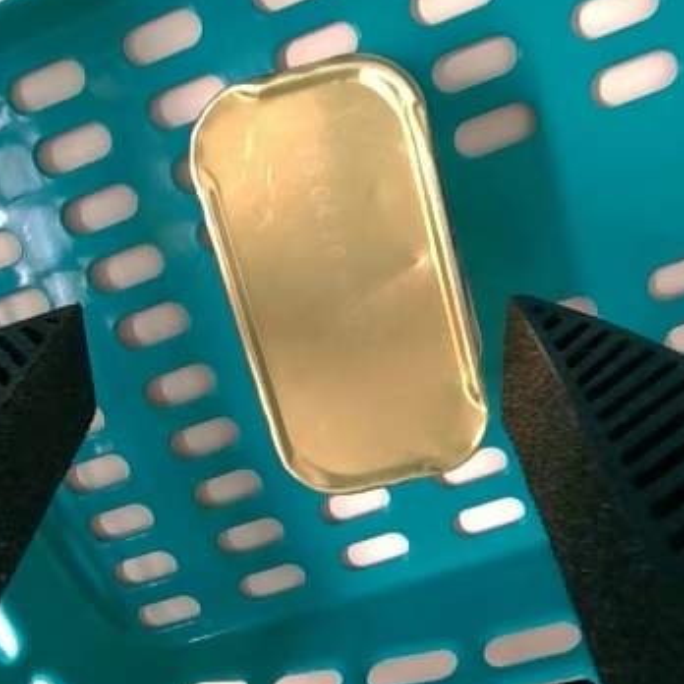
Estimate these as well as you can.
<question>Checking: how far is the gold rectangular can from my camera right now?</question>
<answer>About 0.167 metres</answer>
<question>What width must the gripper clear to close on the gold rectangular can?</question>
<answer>About 0.051 metres</answer>
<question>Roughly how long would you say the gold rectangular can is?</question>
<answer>About 0.094 metres</answer>
